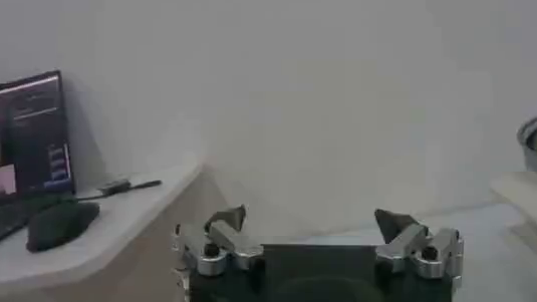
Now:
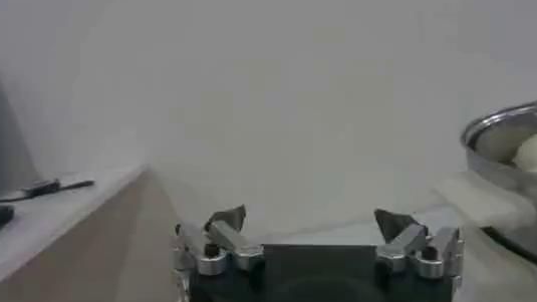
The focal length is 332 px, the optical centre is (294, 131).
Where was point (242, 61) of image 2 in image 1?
[291, 66]
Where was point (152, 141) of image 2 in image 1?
[208, 143]
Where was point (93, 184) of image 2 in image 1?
[160, 183]
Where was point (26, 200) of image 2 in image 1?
[105, 197]
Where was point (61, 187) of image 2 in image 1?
[132, 186]
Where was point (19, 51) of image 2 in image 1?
[93, 65]
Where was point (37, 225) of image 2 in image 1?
[121, 219]
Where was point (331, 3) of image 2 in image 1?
[377, 6]
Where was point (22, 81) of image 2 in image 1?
[95, 91]
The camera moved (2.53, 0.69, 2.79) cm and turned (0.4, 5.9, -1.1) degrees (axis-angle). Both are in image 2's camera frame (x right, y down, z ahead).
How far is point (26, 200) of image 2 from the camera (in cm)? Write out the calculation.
In image 1: (105, 197)
Lens distortion: small
Corrected for the turn = (105, 197) rotated by (-0.4, -5.9, 1.1) degrees = (55, 200)
Shift in x = 55 - 26 = 29 px
Pixels from centre = 55 - 294 = -239 px
Depth = (focal length * move right - pixels from centre * move ahead) / shift = (332 * 2.53 - (-239) * 2.79) / 29 = (839.96 - (-666.81)) / 29 = 1506.77 / 29 = 52.0 cm
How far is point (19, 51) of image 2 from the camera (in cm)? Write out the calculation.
In image 1: (93, 65)
Lens distortion: small
Corrected for the turn = (93, 65) rotated by (-0.4, -5.9, 1.1) degrees = (45, 58)
Shift in x = 45 - 19 = 26 px
Pixels from centre = 45 - 294 = -249 px
Depth = (focal length * move right - pixels from centre * move ahead) / shift = (332 * 2.53 - (-249) * 2.79) / 26 = (839.96 - (-694.71)) / 26 = 1534.67 / 26 = 59.0 cm
